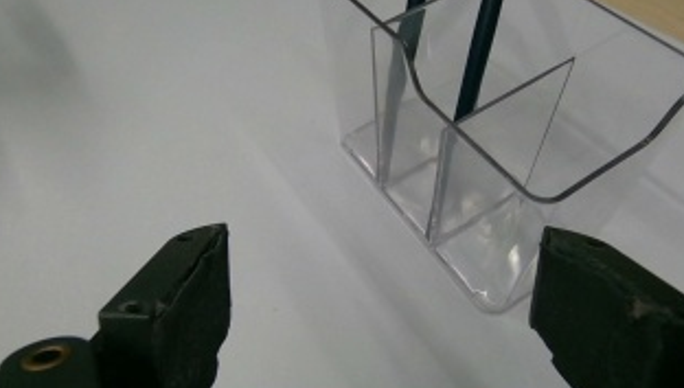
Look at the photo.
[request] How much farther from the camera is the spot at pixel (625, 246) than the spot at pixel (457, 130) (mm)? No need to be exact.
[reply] approx. 68 millimeters
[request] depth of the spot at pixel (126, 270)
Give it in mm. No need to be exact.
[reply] approx. 237 millimeters
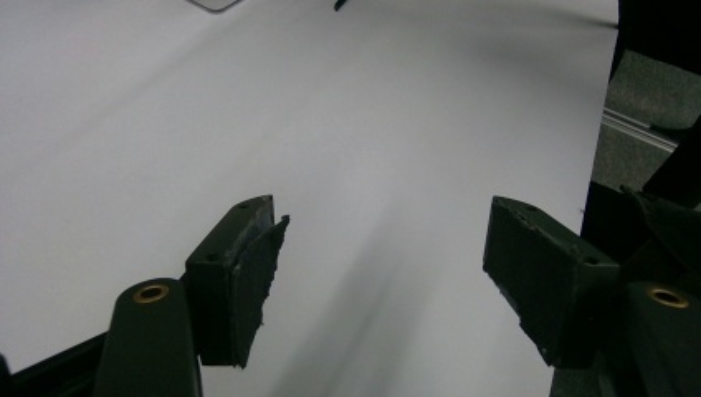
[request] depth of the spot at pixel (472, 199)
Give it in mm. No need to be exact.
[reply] approx. 218 millimeters
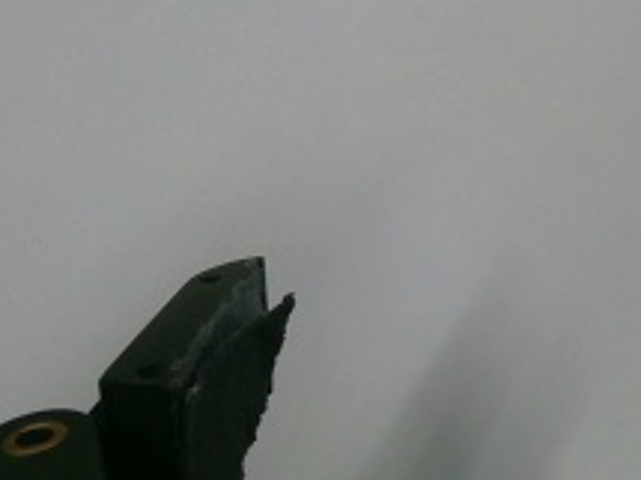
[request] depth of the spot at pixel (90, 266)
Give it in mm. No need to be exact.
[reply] approx. 196 millimeters
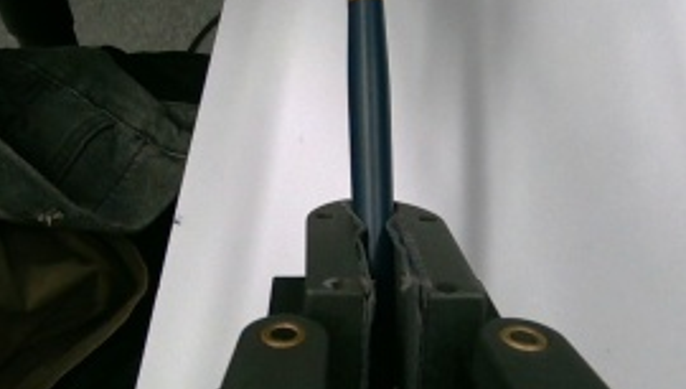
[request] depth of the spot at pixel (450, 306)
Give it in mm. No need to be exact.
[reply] approx. 73 millimeters
